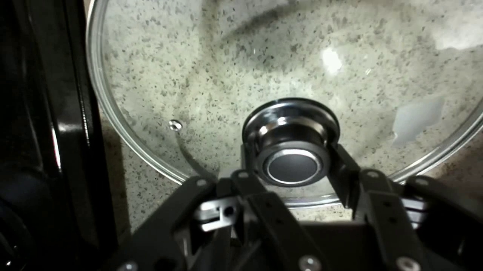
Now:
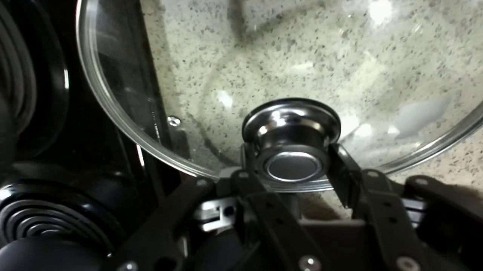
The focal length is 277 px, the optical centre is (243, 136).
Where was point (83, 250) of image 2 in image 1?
out of view
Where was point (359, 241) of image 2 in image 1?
on the gripper
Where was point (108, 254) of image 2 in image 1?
[8, 262]
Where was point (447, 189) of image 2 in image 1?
on the gripper
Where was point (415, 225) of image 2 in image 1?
on the gripper
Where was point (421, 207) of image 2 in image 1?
on the gripper
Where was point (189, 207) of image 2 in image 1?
on the gripper
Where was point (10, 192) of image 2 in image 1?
out of view
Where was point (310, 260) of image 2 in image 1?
on the gripper
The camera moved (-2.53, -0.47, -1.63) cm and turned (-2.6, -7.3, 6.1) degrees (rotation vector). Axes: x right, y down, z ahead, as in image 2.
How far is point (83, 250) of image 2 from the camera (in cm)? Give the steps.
Match in image 1: out of view, so can't triangulate
Depth by eye ≈ 32.2 cm
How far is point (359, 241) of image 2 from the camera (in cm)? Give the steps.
Match in image 1: it moves with the camera, so can't triangulate
Depth by eye ≈ 8.8 cm
